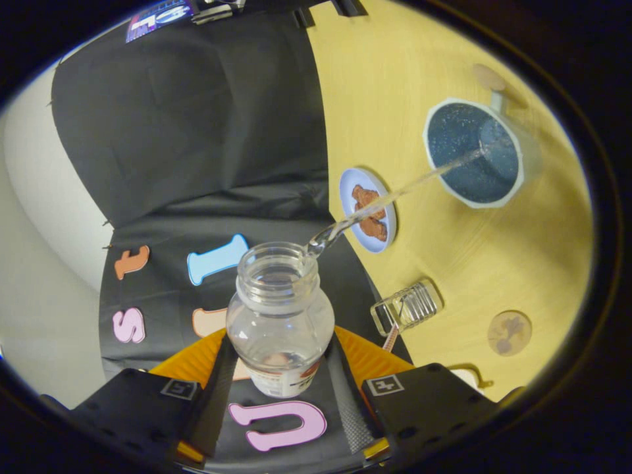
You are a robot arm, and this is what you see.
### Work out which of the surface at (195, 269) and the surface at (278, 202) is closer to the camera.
surface at (195, 269)

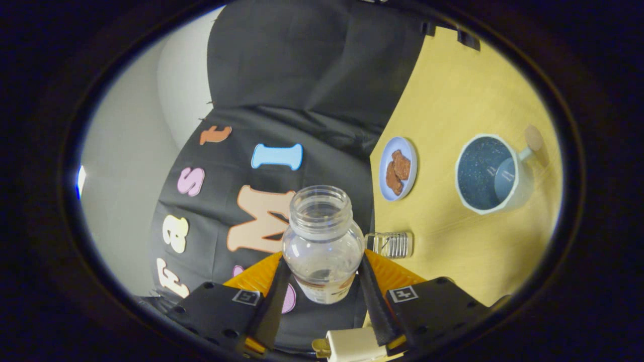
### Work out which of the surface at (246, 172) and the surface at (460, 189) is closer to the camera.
surface at (460, 189)

